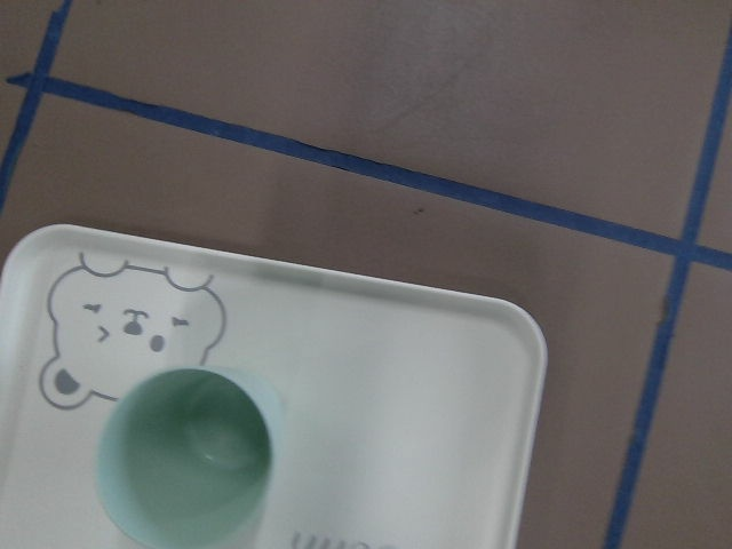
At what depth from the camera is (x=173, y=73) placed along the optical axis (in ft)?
1.03

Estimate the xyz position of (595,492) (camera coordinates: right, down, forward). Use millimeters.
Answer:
(131, 126, 304)

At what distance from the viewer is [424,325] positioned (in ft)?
1.01

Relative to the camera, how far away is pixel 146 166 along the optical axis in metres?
0.31

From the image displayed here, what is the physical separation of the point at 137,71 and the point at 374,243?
6.87 inches

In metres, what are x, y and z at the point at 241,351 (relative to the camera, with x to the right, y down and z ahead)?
(-0.073, 0.046, 0.306)

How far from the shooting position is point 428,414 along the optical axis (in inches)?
12.01

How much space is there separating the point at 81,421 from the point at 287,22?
26.3 cm

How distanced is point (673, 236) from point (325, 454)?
9.50 inches

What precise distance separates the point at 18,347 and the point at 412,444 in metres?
0.23

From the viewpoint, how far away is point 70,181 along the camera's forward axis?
311 millimetres

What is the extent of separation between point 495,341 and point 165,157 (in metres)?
0.22

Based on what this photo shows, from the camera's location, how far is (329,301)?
308 mm

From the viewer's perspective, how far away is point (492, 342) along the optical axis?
307mm

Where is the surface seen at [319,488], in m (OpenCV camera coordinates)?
(-0.027, 0.124, 0.302)

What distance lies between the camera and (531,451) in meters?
0.30

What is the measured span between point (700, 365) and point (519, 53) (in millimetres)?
214

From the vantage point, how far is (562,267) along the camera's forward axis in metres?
0.31
